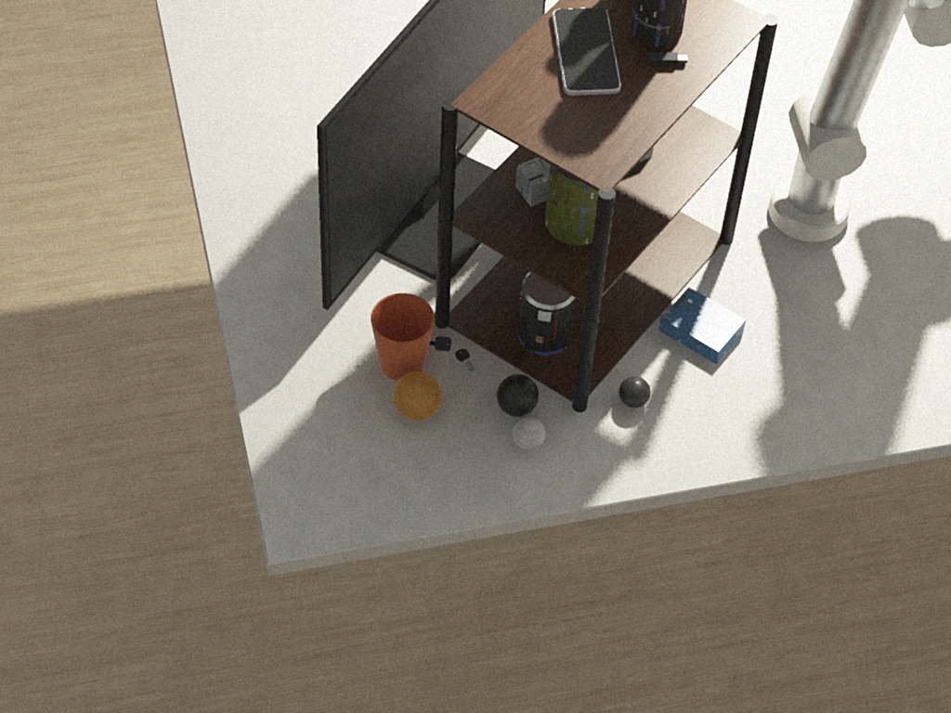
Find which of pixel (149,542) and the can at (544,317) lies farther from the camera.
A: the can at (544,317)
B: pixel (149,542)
B: pixel (149,542)
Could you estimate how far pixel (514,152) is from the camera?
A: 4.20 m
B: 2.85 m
B: 2.85 m
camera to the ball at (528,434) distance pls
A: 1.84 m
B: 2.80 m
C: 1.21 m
B: 2.80 m
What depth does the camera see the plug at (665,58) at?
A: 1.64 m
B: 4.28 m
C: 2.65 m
C: 2.65 m
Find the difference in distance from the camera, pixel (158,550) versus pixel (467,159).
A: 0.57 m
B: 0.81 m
A: 0.57 m
